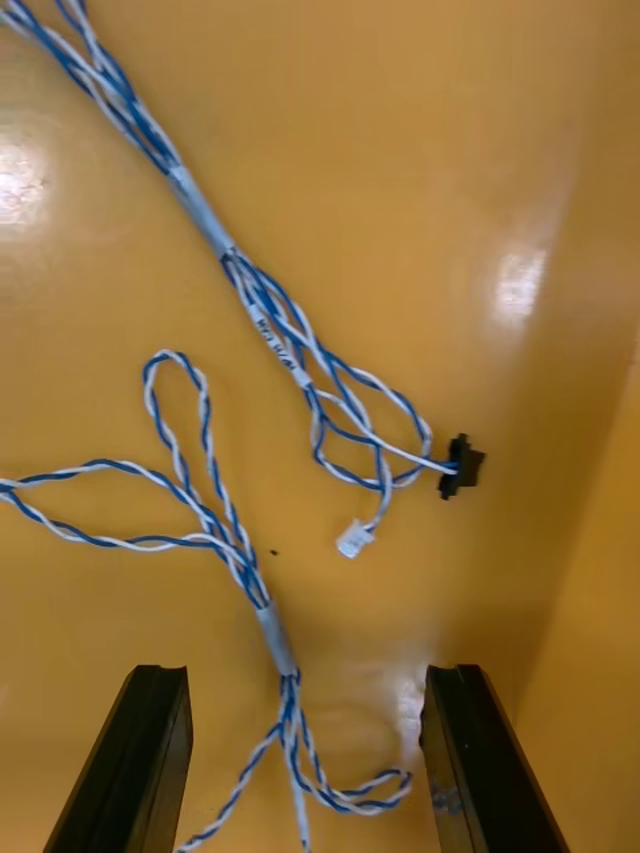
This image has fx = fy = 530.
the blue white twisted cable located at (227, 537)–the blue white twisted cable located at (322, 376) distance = 1.7 in
